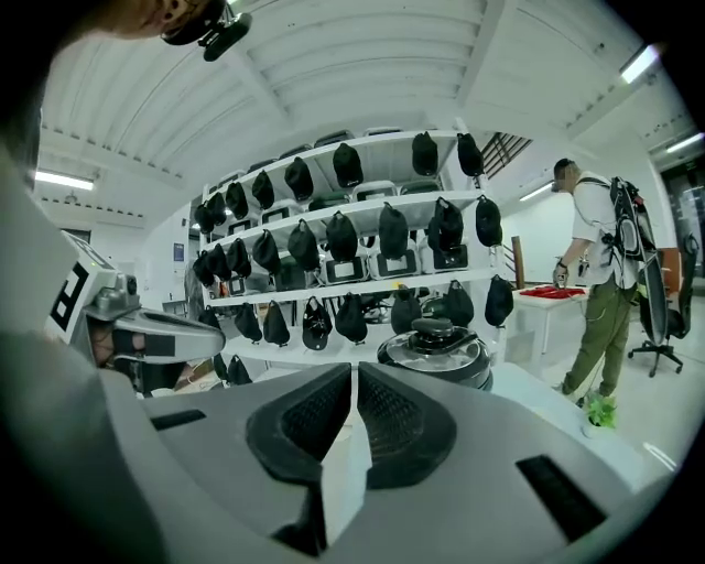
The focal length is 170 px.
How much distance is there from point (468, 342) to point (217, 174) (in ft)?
10.058

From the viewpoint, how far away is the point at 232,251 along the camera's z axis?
905mm

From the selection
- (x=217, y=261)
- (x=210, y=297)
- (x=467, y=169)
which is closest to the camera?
(x=467, y=169)

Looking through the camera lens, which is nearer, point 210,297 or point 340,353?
point 340,353

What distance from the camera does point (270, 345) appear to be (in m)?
1.064

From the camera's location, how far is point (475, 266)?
931mm

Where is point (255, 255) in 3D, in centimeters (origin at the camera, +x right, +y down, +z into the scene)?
(-52.6, -13.5, 84.3)

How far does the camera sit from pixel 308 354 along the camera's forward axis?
36.74 inches

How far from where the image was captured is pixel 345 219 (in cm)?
77.3

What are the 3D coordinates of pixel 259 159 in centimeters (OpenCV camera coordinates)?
(-115.2, -153.0, 168.7)

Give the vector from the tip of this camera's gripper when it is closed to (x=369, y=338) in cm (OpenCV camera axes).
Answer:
(13.9, 35.1, 98.1)

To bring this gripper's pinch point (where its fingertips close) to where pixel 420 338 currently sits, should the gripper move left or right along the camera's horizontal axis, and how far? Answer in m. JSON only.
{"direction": "right", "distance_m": 0.161}

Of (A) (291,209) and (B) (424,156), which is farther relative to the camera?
(A) (291,209)

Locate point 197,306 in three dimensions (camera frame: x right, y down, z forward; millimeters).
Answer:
(-1435, 259, 1231)

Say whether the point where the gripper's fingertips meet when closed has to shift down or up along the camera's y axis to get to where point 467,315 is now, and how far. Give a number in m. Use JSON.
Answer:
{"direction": "down", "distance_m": 0.113}

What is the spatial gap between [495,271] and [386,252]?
593 millimetres

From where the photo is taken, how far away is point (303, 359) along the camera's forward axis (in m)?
0.906

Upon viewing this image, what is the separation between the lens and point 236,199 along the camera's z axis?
90.4 cm

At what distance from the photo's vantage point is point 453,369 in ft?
0.772

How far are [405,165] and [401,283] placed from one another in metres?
0.942

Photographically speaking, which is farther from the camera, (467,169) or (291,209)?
(291,209)

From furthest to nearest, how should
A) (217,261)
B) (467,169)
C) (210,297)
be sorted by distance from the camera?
(210,297) → (217,261) → (467,169)

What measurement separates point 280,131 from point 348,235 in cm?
169.9

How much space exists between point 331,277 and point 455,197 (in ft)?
2.823

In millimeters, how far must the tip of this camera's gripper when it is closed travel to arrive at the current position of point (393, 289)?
732

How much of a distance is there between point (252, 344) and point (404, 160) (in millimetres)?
1742

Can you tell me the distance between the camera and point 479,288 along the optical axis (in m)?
1.079
